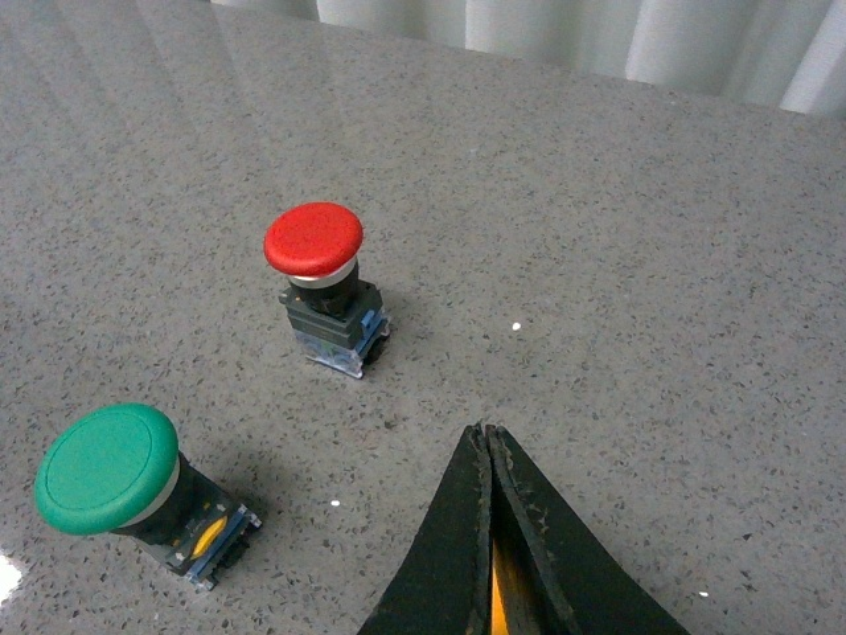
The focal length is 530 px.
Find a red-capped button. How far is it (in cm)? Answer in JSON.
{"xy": [315, 237], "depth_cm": 20.7}
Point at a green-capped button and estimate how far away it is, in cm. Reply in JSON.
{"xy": [107, 468], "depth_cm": 14.7}
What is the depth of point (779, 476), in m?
0.21
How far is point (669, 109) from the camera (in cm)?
38.9
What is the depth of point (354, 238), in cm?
20.6
